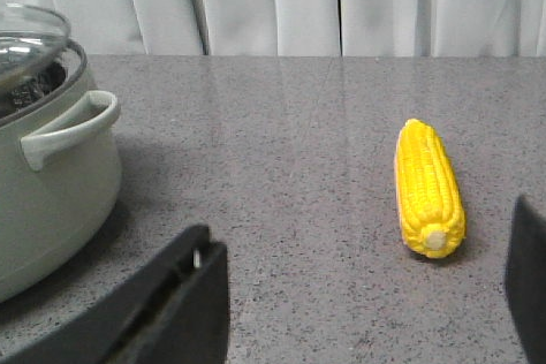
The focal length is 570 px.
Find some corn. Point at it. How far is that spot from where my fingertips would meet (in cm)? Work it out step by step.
Where the fingertips would meet: at (367, 260), depth: about 11.7 cm
Corn: at (429, 199), depth: about 40.9 cm
Forward = object depth - fingertip depth = 40.9 - 11.7 = 29.2 cm
Right of the fingertips: about 5.2 cm
Down from the fingertips: about 3.6 cm
Straight-line distance = sqrt(forward^2 + right^2 + down^2) = sqrt(29.2^2 + 5.2^2 + 3.6^2) = 29.9 cm
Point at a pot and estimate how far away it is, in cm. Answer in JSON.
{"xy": [52, 153], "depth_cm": 36.3}
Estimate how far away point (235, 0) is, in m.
0.784
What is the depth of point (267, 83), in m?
0.724
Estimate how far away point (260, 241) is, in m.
0.445
